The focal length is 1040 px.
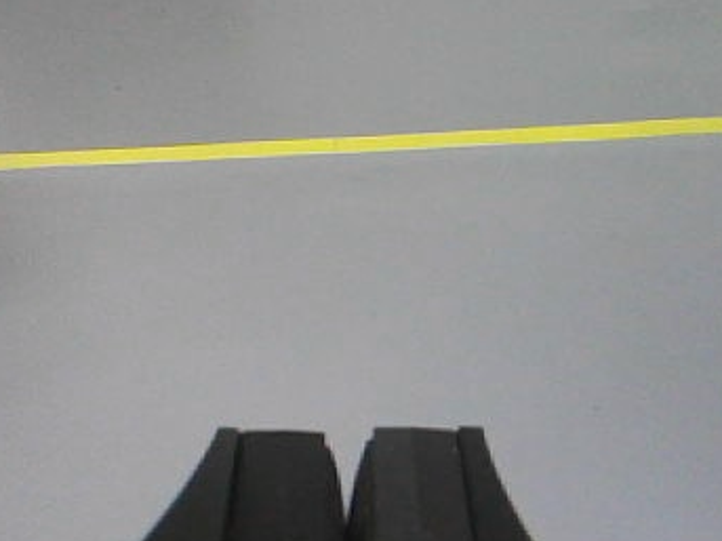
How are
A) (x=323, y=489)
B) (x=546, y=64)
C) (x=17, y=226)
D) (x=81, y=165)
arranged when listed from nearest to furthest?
1. (x=323, y=489)
2. (x=17, y=226)
3. (x=81, y=165)
4. (x=546, y=64)

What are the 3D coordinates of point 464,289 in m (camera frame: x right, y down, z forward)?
(0.152, 0.028, 1.537)

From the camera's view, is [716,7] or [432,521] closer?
[432,521]

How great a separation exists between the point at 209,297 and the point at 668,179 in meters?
0.777

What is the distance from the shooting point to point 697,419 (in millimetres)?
1309

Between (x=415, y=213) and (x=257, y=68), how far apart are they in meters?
0.634

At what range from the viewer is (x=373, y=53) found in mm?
2164

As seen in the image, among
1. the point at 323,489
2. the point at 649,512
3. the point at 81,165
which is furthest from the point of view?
the point at 81,165

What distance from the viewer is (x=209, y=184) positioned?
180.2cm

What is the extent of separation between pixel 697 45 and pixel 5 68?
4.740ft

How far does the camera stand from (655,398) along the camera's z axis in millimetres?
1343

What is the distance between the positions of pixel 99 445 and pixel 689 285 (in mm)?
851

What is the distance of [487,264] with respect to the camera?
1580 mm

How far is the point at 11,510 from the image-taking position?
4.153ft

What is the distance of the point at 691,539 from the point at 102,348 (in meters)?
0.818

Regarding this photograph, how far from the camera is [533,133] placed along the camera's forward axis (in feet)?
6.151

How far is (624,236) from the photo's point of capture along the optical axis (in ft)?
5.286

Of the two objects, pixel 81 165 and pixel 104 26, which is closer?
pixel 81 165

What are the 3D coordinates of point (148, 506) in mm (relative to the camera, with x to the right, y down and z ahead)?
(-253, 281, 1253)

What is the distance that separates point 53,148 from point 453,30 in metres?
0.875

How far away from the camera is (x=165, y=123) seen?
1.991 metres

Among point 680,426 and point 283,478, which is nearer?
point 283,478

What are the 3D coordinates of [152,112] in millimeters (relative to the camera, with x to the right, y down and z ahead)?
(-408, -309, 2025)
